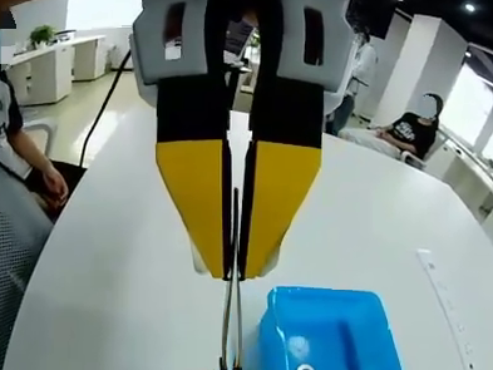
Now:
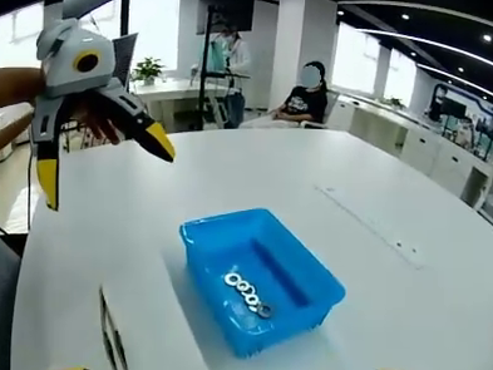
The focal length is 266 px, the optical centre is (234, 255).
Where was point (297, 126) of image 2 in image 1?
[399, 155]
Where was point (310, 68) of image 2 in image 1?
[429, 99]
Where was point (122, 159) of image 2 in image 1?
hidden
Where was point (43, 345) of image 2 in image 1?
out of view
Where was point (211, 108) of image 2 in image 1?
hidden
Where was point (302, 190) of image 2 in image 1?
[406, 257]
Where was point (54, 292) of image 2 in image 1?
[76, 302]
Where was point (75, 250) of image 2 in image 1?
[121, 246]
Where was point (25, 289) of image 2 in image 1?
[43, 278]
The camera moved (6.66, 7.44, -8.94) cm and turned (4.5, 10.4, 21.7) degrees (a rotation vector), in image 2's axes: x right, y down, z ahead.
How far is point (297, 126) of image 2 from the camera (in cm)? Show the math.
Same point in image 1: (399, 155)
Lens distortion: too large to triangulate
Estimated depth: about 193.1 cm
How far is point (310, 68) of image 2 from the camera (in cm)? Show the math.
Same point in image 1: (429, 99)
Lens distortion: too large to triangulate
Estimated depth: about 185.3 cm
